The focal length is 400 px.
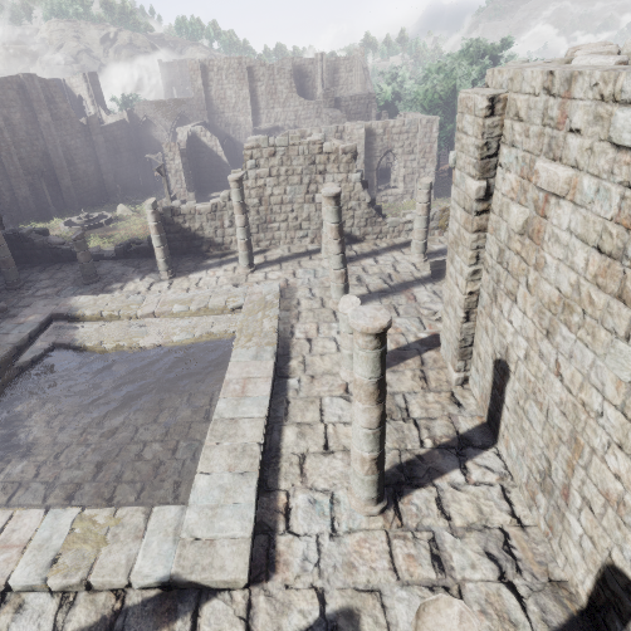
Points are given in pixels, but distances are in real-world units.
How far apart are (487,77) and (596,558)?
7856 mm

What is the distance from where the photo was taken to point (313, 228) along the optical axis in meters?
18.4

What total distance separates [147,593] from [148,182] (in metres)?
47.9

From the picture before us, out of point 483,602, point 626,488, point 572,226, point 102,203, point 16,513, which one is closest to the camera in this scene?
point 626,488

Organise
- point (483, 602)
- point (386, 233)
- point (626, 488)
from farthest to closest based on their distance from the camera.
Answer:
point (386, 233) → point (483, 602) → point (626, 488)

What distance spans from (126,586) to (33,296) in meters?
13.9

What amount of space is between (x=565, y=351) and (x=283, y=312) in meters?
8.74

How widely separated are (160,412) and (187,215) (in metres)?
10.5

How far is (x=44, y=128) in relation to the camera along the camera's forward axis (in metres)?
34.3

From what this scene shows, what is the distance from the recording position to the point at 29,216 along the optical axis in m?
34.9

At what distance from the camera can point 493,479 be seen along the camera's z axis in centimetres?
824

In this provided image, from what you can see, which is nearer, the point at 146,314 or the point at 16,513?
the point at 16,513

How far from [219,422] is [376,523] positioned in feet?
12.5

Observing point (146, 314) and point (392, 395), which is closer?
point (392, 395)

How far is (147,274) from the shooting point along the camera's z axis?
55.8ft

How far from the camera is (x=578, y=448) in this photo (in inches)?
242

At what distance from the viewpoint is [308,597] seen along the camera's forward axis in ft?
21.2

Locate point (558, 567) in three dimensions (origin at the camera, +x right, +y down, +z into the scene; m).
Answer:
(3.75, 3.90, 6.92)

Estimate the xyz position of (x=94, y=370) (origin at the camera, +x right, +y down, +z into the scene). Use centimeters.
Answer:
(-671, 164, 1183)

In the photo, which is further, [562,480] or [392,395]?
[392,395]

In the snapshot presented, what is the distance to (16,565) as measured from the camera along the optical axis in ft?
21.3

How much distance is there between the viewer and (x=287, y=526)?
292 inches

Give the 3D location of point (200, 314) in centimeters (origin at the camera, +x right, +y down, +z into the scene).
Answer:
(-409, -5, 1391)
